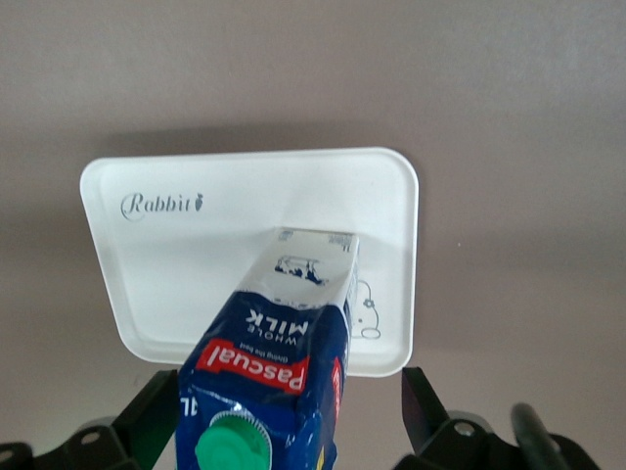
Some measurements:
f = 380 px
Input: From the wrist camera view, how far is the carton at [279, 352] from the fingertips?
(A) 1.9 centimeters (B) 1.2 centimeters (C) 3.0 centimeters
Output: C
